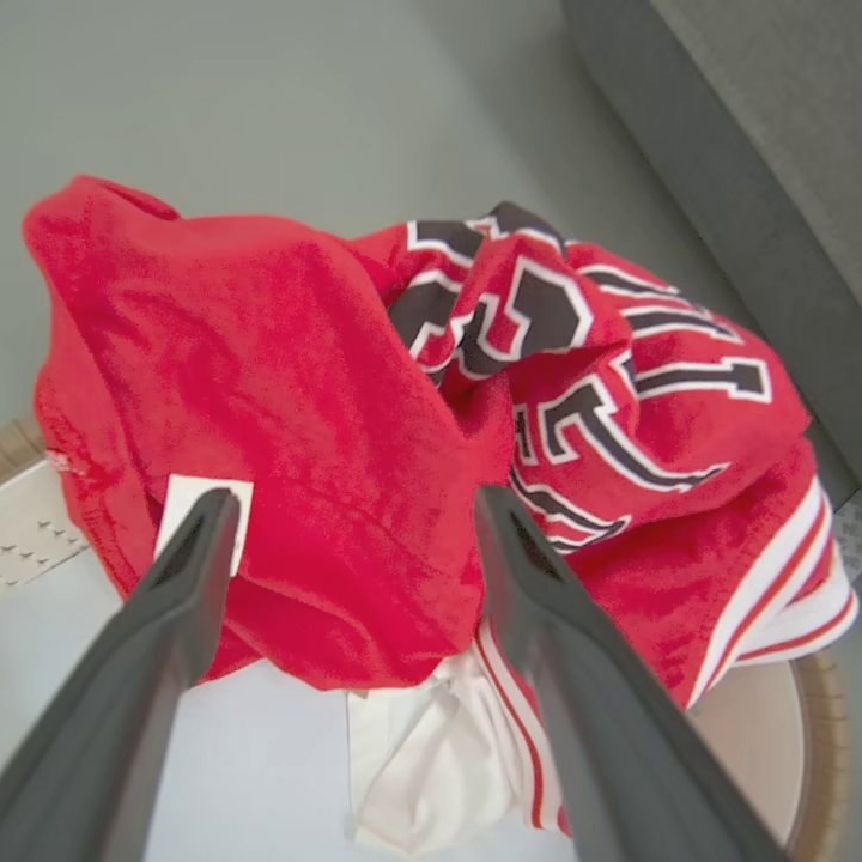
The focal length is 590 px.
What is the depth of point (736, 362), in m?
0.14
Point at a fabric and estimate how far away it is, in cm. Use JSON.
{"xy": [399, 366], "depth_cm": 13.4}
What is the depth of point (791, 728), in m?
0.18
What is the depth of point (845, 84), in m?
0.23
